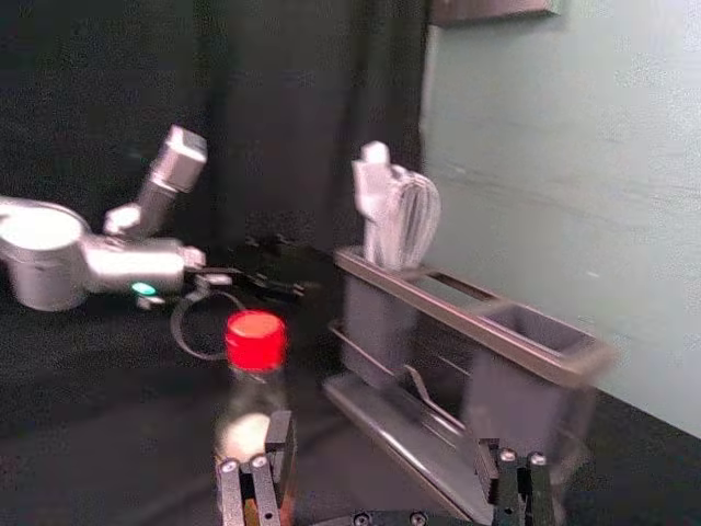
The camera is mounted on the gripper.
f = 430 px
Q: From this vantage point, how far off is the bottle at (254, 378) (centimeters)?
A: About 24.2 cm from the camera.
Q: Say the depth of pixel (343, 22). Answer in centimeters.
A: Approximately 87.0 cm.
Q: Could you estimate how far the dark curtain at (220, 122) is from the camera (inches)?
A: Roughly 33.0 in.
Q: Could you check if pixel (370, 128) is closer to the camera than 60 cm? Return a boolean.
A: False
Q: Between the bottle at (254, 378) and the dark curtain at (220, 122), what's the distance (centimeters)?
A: 71.6 cm or so.
